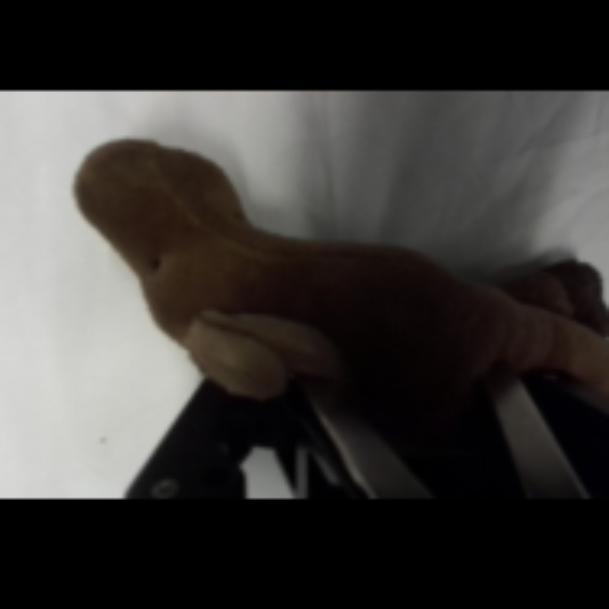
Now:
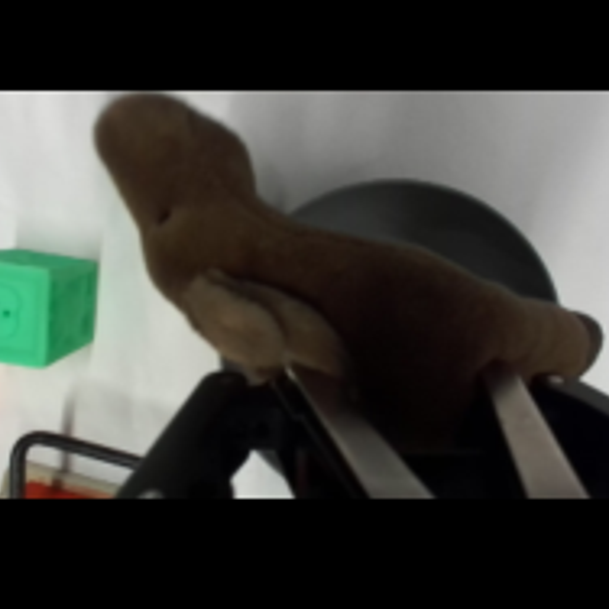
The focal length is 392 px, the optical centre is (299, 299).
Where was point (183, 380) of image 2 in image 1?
out of view
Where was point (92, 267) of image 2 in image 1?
out of view
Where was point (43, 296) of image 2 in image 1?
out of view
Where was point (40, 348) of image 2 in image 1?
out of view
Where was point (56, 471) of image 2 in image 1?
out of view
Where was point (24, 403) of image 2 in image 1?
out of view
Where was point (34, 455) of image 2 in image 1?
out of view
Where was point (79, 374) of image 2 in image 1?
out of view
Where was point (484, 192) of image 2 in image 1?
out of view
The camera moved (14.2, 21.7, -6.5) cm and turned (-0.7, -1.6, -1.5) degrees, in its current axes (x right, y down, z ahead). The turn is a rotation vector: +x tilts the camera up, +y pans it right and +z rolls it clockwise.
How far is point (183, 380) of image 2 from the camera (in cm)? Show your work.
Match in image 1: out of view, so can't triangulate
Depth: about 26.6 cm
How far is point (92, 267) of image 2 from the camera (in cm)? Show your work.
Match in image 1: out of view, so can't triangulate
Depth: about 24.8 cm
